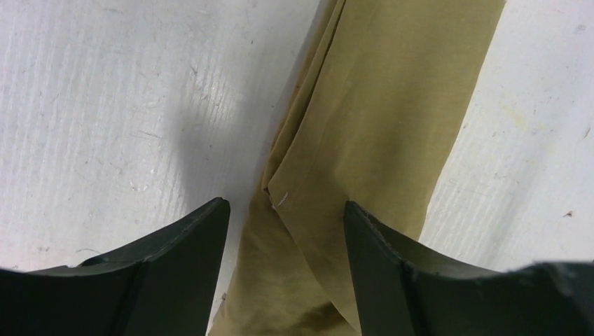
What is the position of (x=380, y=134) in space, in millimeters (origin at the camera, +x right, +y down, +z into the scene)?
(41, -18, 144)

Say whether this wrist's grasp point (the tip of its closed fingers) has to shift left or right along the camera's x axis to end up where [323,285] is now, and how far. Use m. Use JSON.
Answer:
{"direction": "right", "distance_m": 0.020}

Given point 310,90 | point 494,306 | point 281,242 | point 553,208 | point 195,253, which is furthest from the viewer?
point 553,208

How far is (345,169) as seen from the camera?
0.147 m

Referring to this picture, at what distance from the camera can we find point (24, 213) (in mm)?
142

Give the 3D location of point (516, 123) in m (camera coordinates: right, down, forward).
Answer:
(0.120, -0.026, 0.163)

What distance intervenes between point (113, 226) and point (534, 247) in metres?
0.244

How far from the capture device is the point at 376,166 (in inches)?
5.84

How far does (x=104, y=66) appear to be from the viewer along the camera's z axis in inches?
5.10

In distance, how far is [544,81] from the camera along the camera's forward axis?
0.520ft

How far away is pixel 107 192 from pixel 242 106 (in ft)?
0.253

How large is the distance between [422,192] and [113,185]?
6.06 inches

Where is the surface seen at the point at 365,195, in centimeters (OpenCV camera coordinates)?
(3.5, 1.2, 15.2)

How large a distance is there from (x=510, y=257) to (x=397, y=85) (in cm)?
13.7

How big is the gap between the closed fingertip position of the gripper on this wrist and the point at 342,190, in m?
0.029

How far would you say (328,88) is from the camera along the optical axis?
0.438 feet

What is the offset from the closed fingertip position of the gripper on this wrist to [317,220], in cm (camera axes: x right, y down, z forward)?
(1.6, 0.7, 0.1)

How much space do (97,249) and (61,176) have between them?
4.0 centimetres

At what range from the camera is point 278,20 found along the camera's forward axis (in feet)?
0.439

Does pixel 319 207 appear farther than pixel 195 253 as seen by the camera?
Yes

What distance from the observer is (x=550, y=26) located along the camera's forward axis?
151 millimetres

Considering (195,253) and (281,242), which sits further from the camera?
(281,242)

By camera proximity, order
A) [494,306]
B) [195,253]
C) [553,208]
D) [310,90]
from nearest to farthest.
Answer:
1. [494,306]
2. [195,253]
3. [310,90]
4. [553,208]

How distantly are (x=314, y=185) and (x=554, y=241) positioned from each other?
0.164 m

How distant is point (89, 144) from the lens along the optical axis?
0.137m

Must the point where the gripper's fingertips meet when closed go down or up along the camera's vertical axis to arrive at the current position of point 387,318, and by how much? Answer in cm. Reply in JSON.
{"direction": "down", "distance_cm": 2.1}

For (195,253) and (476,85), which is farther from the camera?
(476,85)
